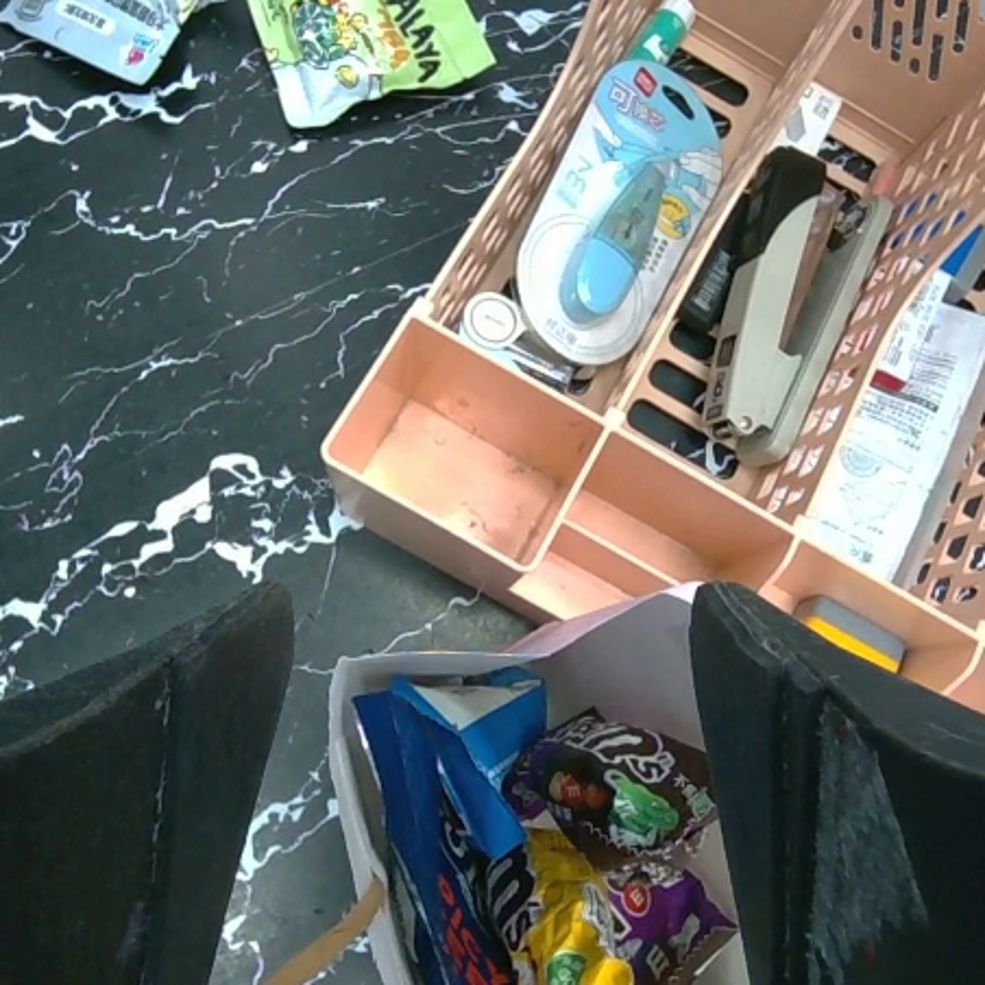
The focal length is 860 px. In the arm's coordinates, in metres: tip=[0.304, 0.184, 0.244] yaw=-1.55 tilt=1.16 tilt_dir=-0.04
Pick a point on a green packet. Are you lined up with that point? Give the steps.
Green packet: pixel (371, 35)
Going straight down, the gripper lands at: (445, 664)
Offset right in the image ≈ -0.039 m
Offset up in the image ≈ 0.300 m
Image right, in the arm's axes = (cos(yaw), sin(yaw)) = (cos(-1.55), sin(-1.55)) = (0.021, -1.000)
Image up, in the arm's axes = (-sin(yaw), cos(yaw)) = (1.000, 0.021)
Move = offset right × image right + offset up × image up = -0.039 × (0.021, -1.000) + 0.300 × (1.000, 0.021) = (0.299, 0.045) m
Goal = tip + move = (0.304, 0.184) + (0.299, 0.045) = (0.603, 0.229) m
Distance to move = √(0.299² + 0.045²) = 0.302 m
Lined up (within 0.02 m)? 0.302 ≥ 0.02, so no
